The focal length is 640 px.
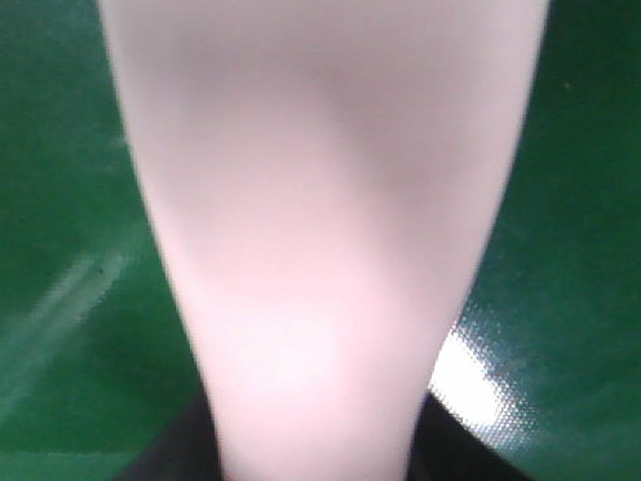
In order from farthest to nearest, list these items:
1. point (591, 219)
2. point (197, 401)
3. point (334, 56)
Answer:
point (591, 219)
point (197, 401)
point (334, 56)

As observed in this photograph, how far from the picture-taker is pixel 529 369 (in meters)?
0.14

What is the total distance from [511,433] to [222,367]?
0.10m

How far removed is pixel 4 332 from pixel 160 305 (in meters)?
0.04

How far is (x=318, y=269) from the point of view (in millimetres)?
72

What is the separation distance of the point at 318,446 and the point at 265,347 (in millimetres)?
14

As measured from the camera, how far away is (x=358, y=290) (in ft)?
0.24

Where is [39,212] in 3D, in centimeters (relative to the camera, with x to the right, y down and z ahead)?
(-5.7, -0.6, 12.9)

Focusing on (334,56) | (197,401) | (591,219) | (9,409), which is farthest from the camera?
(9,409)

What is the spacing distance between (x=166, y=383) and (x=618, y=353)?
0.327ft

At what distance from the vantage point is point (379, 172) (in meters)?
0.07

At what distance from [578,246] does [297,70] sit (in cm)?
8.5

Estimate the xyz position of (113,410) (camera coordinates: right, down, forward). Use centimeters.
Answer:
(-4.9, 4.1, 15.2)

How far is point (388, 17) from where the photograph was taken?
64mm

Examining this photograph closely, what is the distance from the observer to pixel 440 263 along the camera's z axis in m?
0.08

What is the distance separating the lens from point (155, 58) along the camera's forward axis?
0.221 ft

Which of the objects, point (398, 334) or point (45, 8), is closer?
point (398, 334)

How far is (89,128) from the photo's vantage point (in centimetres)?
12.0

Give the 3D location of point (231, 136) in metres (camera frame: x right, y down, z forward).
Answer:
(-0.009, -0.011, 0.068)

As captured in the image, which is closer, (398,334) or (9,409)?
(398,334)

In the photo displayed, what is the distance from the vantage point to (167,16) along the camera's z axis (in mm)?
66

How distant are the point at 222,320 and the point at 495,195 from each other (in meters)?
0.05
